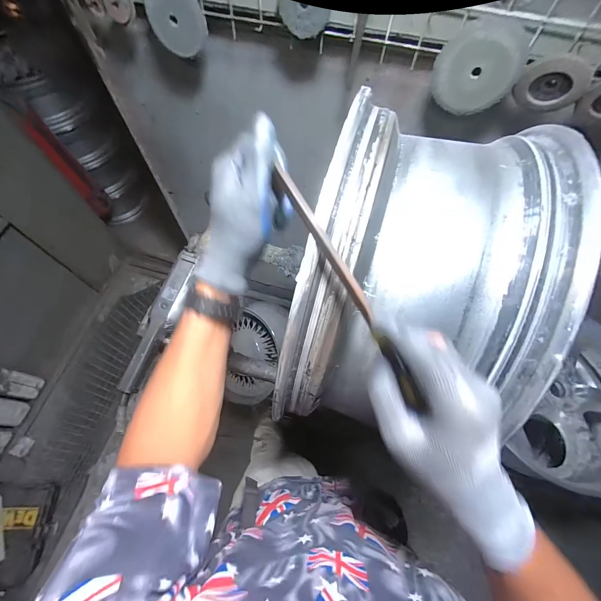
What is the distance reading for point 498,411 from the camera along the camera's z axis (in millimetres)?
215

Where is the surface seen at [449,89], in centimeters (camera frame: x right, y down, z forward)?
(24.9, -35.2, 49.2)

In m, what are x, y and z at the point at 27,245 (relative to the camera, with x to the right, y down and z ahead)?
(-1.006, -0.200, 1.065)

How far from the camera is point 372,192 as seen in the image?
0.280m

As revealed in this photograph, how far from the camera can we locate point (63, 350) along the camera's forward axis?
49.84 inches

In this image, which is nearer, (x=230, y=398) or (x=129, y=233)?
(x=230, y=398)

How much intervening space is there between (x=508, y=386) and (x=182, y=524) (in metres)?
0.312

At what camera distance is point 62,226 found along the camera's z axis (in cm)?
118.8

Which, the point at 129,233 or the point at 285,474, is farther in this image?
the point at 129,233

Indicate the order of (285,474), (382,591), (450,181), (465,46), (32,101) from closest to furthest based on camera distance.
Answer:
(382,591)
(450,181)
(465,46)
(285,474)
(32,101)

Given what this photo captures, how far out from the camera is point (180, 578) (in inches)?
7.98

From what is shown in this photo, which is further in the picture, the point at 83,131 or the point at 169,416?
the point at 83,131

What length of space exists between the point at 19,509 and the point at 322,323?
141.5 centimetres

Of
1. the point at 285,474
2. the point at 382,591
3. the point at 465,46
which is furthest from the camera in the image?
the point at 285,474

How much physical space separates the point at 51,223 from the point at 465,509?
1.517 metres

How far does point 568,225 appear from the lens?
0.258m

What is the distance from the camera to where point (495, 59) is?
44.8 centimetres

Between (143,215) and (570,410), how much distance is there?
1.977 meters

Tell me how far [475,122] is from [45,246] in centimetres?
146.1

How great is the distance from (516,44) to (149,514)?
72.6cm

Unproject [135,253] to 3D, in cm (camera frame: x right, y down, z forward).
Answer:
(-88.4, -24.9, 154.8)

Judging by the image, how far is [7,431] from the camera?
1084mm

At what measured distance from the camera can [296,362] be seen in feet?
1.021
